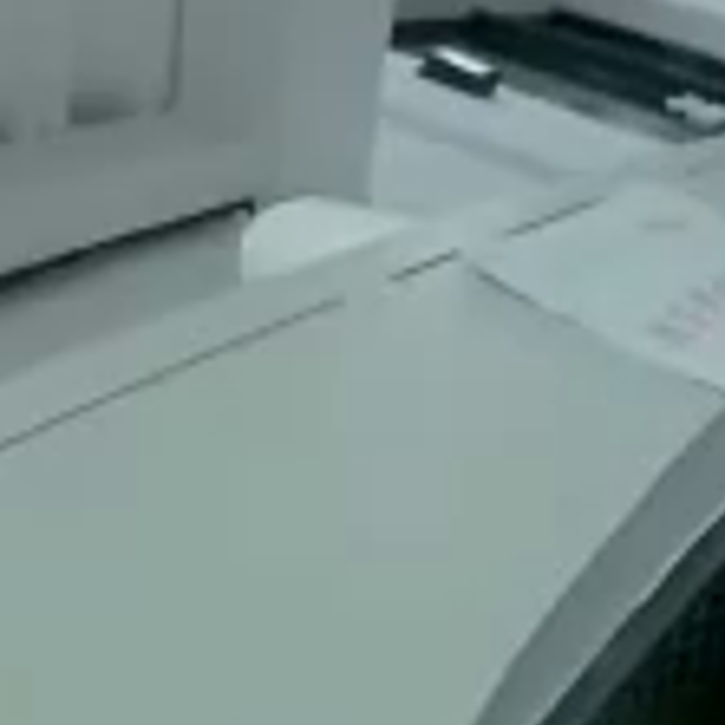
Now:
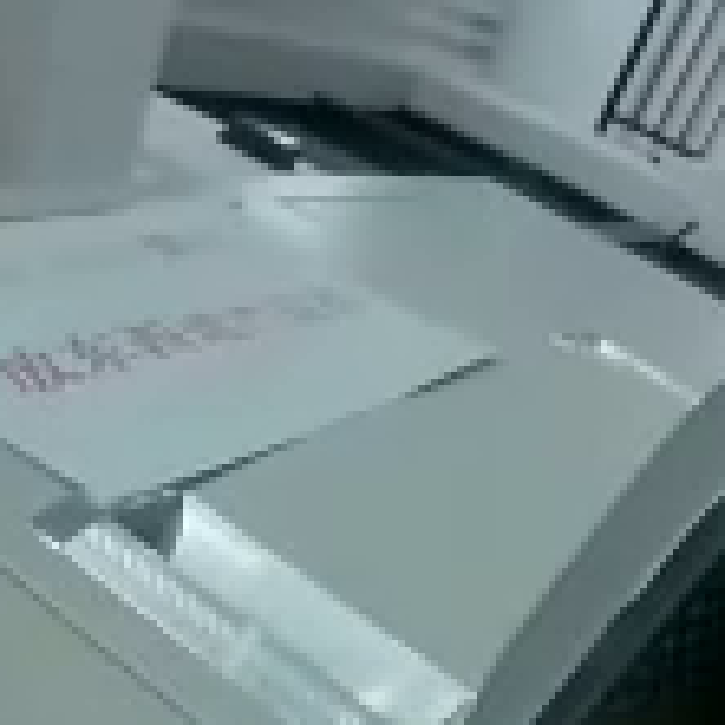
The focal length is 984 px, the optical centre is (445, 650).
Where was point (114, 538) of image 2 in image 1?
out of view
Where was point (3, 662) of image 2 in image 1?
out of view
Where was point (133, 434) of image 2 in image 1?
out of view
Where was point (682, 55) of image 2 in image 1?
out of view
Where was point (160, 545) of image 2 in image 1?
out of view
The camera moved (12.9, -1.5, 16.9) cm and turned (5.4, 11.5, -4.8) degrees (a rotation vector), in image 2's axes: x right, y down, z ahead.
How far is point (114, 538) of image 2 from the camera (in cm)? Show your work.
Same point in image 1: out of view, so can't triangulate
Estimated depth ≈ 21.0 cm
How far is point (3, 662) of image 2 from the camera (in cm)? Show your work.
Same point in image 1: out of view, so can't triangulate
Estimated depth ≈ 17.2 cm
